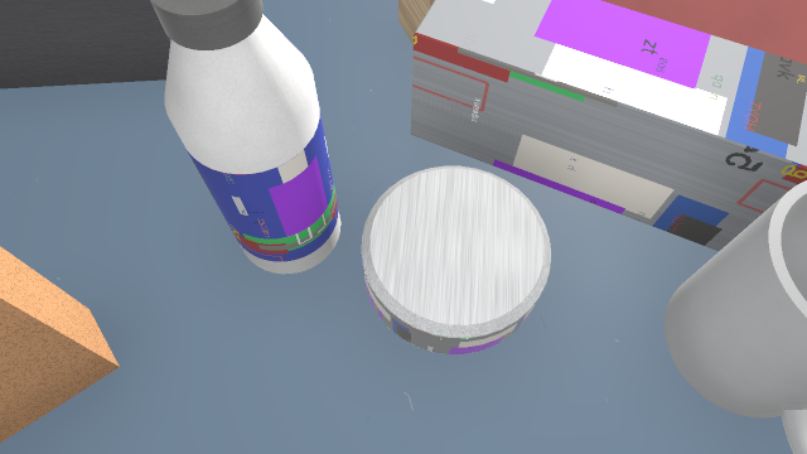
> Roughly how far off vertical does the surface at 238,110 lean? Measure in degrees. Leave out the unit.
24
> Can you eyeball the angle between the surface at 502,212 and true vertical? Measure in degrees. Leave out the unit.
90
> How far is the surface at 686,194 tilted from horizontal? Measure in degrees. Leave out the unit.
90
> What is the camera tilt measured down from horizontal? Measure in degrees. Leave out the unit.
63
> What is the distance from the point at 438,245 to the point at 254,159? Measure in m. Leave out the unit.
0.09
